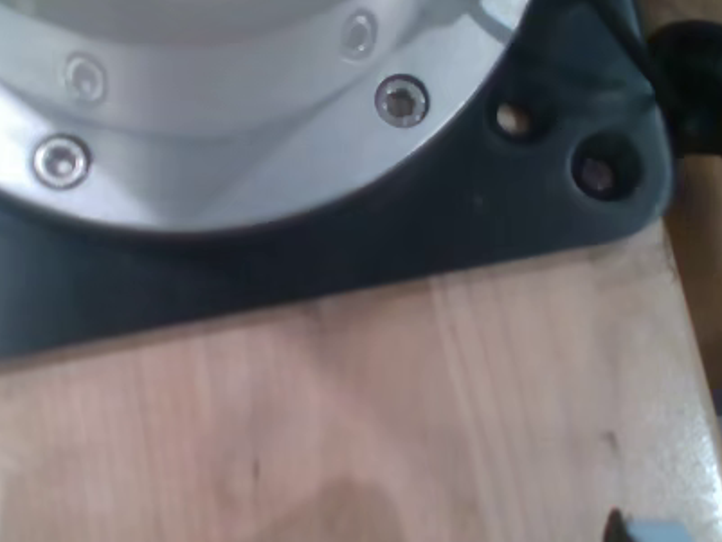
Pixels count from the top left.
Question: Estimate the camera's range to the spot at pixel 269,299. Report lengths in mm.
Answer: About 181 mm from the camera.

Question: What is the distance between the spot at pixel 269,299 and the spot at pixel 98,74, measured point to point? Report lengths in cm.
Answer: It's about 4.6 cm.

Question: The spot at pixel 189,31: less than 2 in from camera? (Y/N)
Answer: N

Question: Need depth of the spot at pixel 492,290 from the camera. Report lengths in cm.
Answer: The spot at pixel 492,290 sits about 19.0 cm away.

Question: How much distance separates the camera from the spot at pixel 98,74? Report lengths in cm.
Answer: It's 15.9 cm away.

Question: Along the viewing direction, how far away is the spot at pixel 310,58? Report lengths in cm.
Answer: About 16.5 cm.

